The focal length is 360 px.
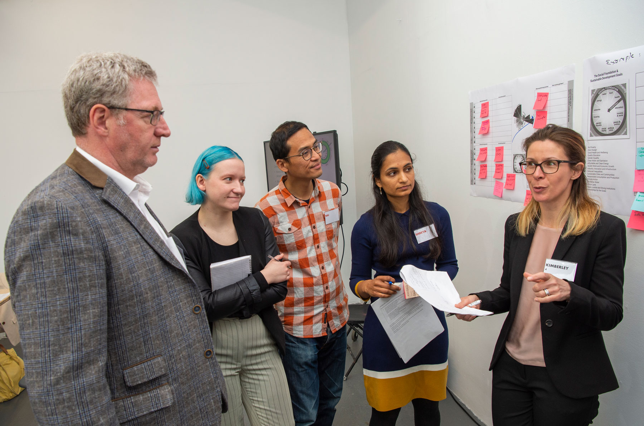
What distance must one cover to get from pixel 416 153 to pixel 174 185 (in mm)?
2380

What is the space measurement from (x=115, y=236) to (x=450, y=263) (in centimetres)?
144

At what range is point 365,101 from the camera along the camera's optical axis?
11.7ft

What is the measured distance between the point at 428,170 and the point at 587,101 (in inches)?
46.8

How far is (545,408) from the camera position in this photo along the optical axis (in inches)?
47.9

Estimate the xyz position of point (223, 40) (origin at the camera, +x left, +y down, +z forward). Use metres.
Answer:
(0.97, -1.71, 3.54)

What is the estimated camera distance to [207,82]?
3.54 metres

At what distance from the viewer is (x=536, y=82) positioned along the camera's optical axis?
1621 mm

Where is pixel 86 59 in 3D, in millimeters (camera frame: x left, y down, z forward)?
(587, -383, 894)

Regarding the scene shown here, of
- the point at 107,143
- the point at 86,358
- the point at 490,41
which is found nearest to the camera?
the point at 86,358

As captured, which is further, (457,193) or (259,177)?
(259,177)

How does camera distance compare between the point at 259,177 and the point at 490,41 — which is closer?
the point at 490,41

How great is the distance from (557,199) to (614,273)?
0.29m

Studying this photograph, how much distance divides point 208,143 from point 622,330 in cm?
341

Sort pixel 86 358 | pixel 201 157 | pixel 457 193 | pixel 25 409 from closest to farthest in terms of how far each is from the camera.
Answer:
pixel 86 358 → pixel 201 157 → pixel 457 193 → pixel 25 409

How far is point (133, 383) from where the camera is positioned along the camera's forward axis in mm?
868

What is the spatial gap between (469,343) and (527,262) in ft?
3.97

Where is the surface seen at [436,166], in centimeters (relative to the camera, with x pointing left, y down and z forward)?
(-79, -32, 246)

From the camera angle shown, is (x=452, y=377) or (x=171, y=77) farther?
(x=171, y=77)

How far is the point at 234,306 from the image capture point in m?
1.40

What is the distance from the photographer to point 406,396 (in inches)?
66.7

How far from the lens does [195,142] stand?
11.7 feet

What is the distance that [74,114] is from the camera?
886 millimetres
